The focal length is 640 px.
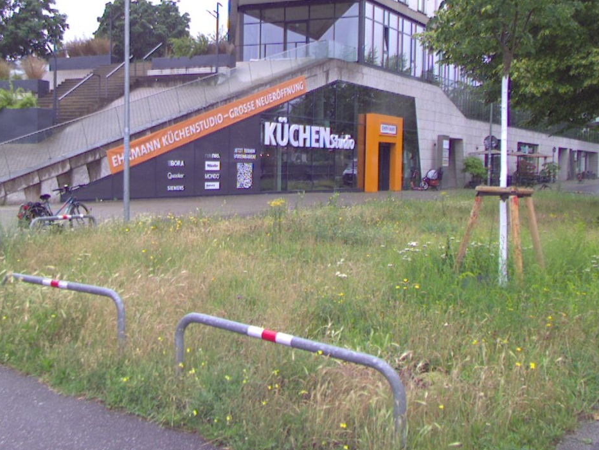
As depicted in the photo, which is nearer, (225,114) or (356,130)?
(225,114)

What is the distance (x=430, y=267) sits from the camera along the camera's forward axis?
22.0ft

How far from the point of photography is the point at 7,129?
68.7ft

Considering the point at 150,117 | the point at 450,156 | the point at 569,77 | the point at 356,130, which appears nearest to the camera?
the point at 569,77

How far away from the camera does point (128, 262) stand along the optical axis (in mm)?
7019

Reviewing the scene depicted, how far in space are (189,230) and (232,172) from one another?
15.3 meters

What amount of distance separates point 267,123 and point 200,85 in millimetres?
3429

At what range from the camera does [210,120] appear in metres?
24.3

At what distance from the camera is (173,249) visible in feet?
26.7

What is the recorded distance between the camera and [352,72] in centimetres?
3294

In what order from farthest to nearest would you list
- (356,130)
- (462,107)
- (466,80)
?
(462,107), (356,130), (466,80)

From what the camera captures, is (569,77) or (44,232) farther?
(569,77)

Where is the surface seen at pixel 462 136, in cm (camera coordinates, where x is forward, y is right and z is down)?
(4869, 1141, -615)

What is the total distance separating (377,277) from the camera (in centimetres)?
685

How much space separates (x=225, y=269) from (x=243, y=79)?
72.0ft

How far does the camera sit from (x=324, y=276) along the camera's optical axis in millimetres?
6788

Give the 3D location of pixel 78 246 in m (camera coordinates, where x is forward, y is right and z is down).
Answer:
(7.26, -2.61, 0.26)

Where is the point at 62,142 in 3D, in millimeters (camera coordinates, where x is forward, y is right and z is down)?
(20568, -8021, -2657)

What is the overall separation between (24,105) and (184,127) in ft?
19.1

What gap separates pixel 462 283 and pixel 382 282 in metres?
0.75

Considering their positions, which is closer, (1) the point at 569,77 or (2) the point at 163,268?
(2) the point at 163,268

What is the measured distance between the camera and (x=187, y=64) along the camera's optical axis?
29447 mm

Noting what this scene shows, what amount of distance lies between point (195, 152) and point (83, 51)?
14.7 meters
